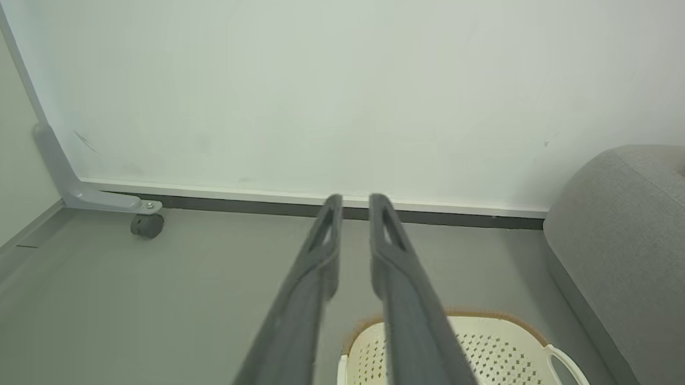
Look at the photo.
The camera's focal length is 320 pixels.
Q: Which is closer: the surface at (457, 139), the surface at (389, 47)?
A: the surface at (389, 47)
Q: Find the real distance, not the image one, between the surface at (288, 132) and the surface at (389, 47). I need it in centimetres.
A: 26.8 centimetres
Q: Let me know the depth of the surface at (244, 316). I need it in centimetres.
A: 59.5 centimetres
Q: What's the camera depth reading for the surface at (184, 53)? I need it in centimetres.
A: 60.4 centimetres
